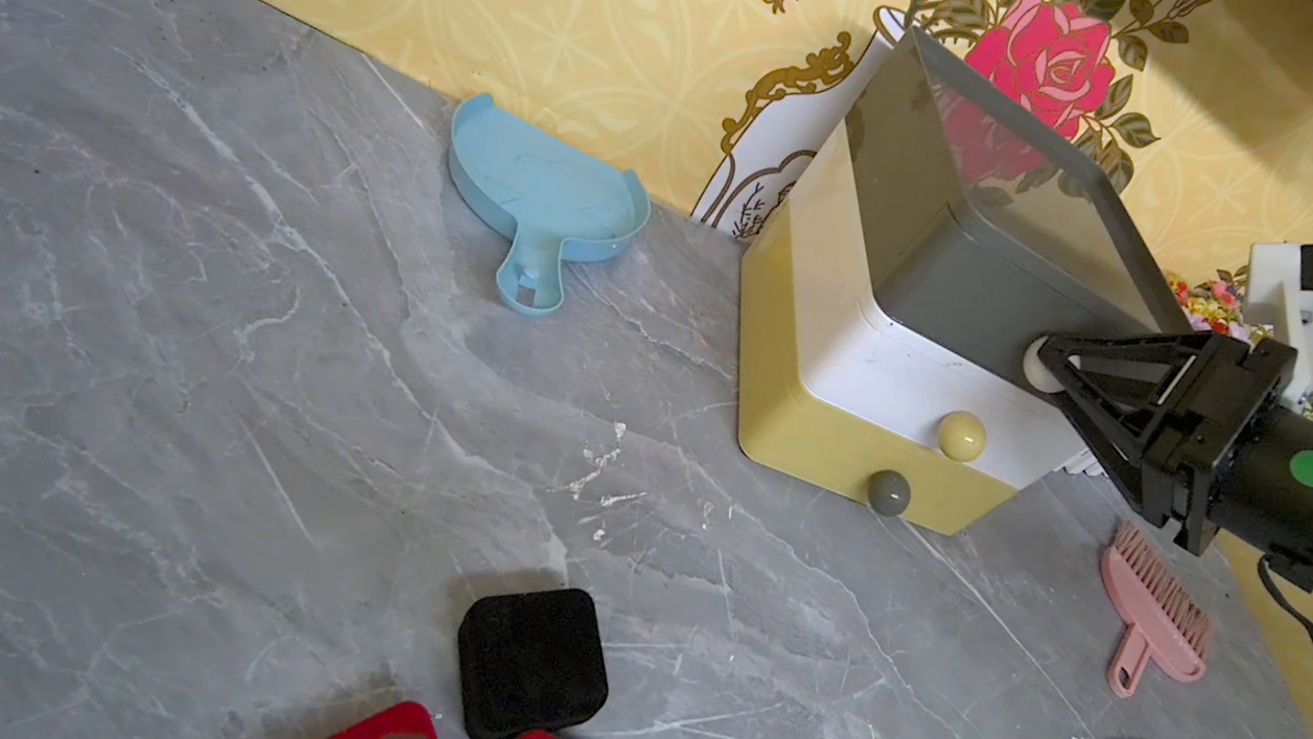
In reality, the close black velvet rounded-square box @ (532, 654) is 6.0 centimetres wide.
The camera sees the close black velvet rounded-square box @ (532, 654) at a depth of 30.7 centimetres.
